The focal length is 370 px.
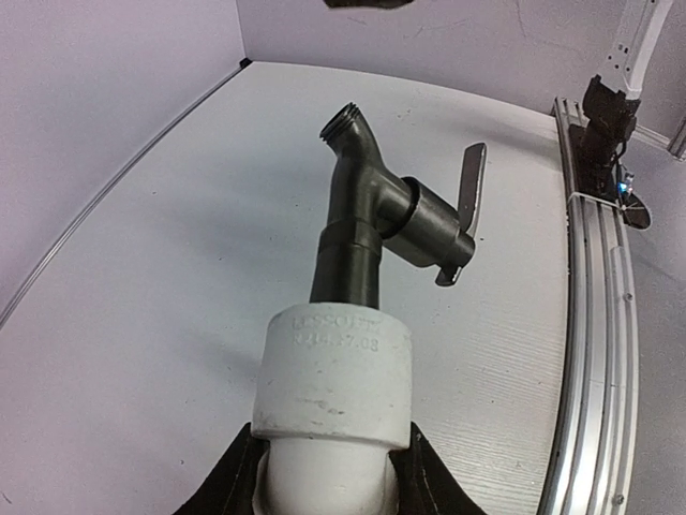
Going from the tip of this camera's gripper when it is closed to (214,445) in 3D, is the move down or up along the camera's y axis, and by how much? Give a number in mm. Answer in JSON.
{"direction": "down", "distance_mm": 133}

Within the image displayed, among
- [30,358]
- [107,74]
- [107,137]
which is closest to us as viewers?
[30,358]

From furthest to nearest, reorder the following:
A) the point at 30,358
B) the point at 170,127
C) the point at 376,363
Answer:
the point at 170,127 → the point at 30,358 → the point at 376,363

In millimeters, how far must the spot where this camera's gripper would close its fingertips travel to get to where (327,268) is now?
47

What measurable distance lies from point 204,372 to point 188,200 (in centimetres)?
26.8

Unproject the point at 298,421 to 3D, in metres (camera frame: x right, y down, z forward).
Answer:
(-0.007, 0.034, 0.067)

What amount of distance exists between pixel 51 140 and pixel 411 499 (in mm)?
641

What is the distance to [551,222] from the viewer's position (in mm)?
446

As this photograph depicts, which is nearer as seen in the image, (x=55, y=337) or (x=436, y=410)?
(x=436, y=410)

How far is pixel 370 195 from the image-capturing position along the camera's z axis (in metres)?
0.119

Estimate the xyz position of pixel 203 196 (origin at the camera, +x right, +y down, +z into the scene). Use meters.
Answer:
(-0.191, -0.079, 0.507)

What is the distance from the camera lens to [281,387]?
0.237 ft

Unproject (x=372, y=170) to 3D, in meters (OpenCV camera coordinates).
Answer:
(0.013, -0.028, 0.124)

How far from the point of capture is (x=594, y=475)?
242 millimetres

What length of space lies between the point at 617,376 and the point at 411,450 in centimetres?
37.7

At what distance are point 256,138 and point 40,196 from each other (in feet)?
1.249

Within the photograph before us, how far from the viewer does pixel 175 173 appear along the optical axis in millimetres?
549

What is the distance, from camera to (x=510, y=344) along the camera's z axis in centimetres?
34.7

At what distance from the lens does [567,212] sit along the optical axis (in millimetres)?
460

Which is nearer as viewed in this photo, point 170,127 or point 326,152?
point 326,152

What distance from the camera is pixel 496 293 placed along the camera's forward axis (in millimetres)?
386

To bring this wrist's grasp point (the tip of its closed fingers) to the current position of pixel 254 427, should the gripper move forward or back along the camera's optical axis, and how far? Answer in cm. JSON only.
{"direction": "back", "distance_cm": 1.9}

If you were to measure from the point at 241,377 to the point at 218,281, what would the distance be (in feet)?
0.405

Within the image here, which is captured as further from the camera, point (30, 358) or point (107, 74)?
point (107, 74)

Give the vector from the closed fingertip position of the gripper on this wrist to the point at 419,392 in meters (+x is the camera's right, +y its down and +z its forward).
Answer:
(0.082, 0.084, 0.233)

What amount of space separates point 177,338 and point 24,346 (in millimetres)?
253

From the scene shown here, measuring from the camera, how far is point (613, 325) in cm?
33.4
